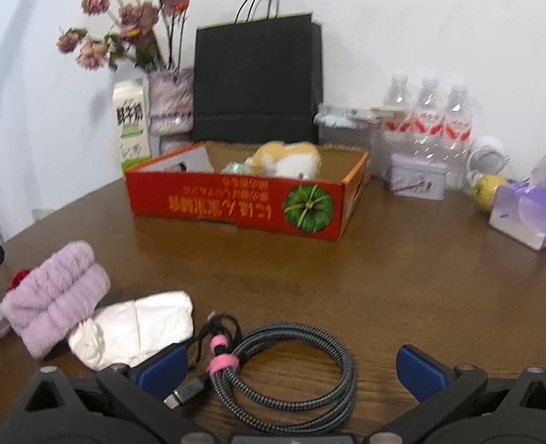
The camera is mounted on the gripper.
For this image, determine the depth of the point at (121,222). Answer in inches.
about 17.4 inches
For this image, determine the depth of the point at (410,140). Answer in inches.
about 22.5 inches
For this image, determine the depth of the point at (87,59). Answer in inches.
about 20.5 inches
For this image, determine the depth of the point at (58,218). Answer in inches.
about 19.3 inches
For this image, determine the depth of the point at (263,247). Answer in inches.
about 13.9 inches
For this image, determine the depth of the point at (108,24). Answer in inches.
about 28.2 inches
